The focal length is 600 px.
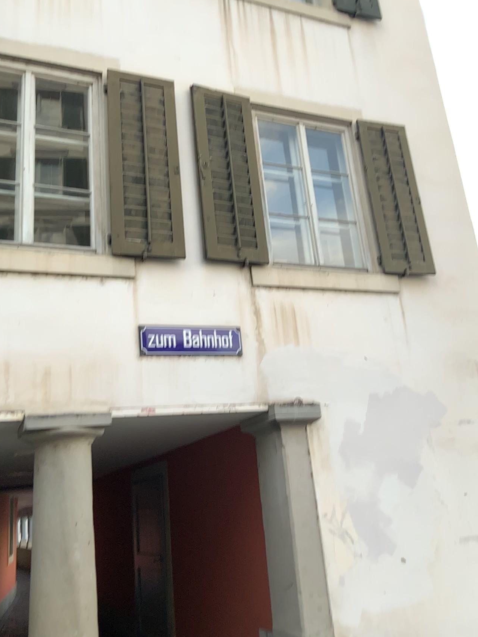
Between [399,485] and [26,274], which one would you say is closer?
[26,274]

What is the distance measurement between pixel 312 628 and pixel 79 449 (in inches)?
73.9

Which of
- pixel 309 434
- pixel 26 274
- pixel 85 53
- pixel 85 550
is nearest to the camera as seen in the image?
pixel 85 550

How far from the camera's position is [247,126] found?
4972 mm

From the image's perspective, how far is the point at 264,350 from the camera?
440cm

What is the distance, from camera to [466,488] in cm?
475

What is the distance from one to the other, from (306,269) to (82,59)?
236 cm

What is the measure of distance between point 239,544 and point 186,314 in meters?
1.93

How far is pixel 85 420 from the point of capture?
146 inches

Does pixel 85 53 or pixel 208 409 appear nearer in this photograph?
pixel 208 409

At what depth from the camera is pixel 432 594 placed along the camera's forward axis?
14.2 feet

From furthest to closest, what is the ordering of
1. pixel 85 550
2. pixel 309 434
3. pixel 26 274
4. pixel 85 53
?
1. pixel 85 53
2. pixel 309 434
3. pixel 26 274
4. pixel 85 550

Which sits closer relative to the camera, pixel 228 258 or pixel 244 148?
pixel 228 258

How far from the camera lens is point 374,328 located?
4.88 metres

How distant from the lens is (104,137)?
174 inches

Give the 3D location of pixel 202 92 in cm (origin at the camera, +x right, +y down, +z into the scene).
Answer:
(-30, -186, 492)

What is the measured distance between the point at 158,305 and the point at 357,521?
6.83ft

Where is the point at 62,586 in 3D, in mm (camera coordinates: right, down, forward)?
(-996, 1514, 3427)

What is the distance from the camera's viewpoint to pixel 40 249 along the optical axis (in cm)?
396

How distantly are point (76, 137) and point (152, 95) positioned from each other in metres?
0.68

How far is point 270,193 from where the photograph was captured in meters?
4.98

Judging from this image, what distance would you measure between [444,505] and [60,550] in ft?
9.33

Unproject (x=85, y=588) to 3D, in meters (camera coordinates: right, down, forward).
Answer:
(-0.88, 1.54, 3.45)
